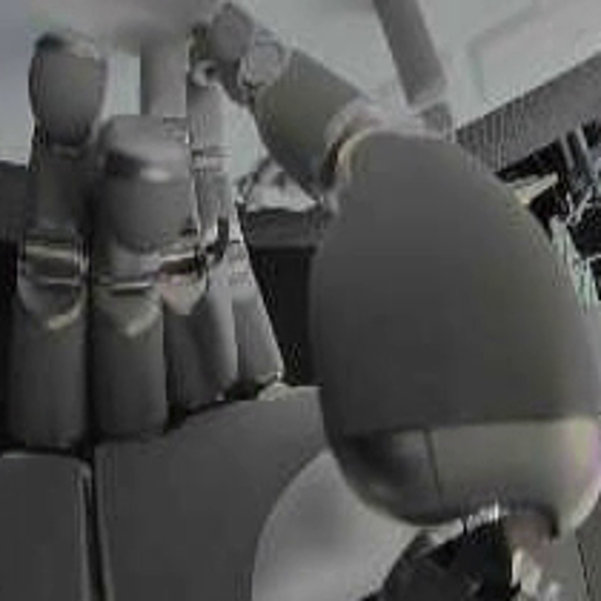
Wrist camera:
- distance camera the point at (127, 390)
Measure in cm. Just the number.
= 8.3
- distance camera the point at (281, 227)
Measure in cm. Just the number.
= 51.2
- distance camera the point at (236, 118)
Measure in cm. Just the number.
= 19.2
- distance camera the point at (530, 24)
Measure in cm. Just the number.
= 18.0
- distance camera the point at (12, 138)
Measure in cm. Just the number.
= 14.5
